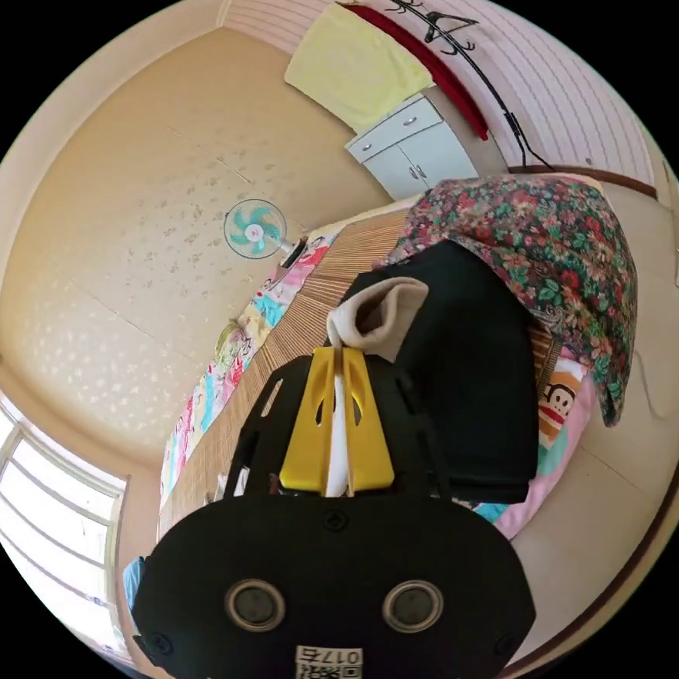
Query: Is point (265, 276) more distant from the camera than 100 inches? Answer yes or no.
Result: no
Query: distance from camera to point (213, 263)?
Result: around 52.8 inches
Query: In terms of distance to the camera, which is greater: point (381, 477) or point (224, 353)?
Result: point (224, 353)
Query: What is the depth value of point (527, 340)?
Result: around 7.4 inches
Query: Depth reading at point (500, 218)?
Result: around 10.3 inches
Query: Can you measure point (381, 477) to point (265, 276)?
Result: around 66.1 inches
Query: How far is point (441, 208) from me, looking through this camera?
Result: around 15.8 inches
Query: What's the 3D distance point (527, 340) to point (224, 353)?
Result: around 54.5 inches
